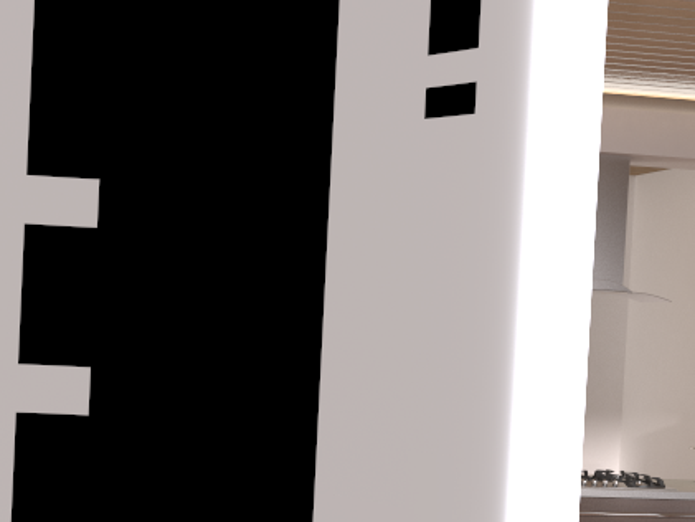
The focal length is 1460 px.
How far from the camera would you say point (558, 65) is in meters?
3.05

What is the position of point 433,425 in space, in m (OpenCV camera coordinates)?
(0.17, 0.33, 2.95)

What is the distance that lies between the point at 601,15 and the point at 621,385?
7218 mm

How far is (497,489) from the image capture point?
299 centimetres

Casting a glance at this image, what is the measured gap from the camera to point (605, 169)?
22.8ft

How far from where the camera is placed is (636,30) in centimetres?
554

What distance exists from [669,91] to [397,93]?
411 cm

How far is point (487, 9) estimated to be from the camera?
3011 millimetres

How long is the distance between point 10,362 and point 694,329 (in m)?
7.10

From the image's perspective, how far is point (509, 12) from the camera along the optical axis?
3024 mm

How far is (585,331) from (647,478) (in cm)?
410

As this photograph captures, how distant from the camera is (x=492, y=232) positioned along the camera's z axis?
9.84 feet

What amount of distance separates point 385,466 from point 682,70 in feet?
12.5

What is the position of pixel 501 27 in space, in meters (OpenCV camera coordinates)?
(0.30, -0.46, 3.02)

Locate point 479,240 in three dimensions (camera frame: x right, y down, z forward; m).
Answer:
(0.26, -0.04, 2.99)

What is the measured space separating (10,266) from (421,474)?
3.00 ft

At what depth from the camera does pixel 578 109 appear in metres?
3.09

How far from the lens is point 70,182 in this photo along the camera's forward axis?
2.76m
